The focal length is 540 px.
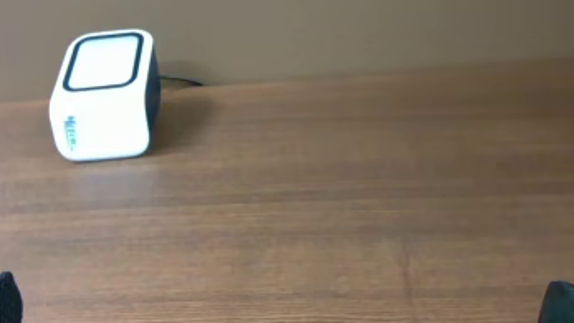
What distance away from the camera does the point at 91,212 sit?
43.7cm

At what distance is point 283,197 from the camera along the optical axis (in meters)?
0.431

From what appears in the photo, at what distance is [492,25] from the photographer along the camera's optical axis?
0.593 metres

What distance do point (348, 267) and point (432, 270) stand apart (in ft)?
0.176

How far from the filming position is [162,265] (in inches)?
14.89

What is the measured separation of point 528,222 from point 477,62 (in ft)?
0.943

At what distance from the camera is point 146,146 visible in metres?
0.502

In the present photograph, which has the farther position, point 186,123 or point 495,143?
point 186,123

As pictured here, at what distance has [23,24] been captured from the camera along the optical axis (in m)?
0.595

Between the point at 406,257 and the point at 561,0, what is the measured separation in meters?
0.390

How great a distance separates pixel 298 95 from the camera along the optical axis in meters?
0.590

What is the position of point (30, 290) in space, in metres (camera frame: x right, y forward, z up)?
(-0.173, 0.368, -0.086)

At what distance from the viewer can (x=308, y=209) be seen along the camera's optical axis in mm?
416

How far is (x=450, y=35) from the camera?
599mm

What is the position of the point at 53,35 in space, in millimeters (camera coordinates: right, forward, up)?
(-269, 603, 145)

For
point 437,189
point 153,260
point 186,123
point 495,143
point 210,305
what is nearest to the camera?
point 210,305

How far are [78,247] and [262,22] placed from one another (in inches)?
12.50

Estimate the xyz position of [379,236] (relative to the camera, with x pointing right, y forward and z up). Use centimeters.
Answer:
(6.5, 38.4, -5.1)

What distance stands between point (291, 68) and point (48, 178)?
28.9 cm

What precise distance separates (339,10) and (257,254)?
1.044ft

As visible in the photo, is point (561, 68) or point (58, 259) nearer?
point (58, 259)

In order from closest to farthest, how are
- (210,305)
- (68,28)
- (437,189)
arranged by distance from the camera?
(210,305), (437,189), (68,28)
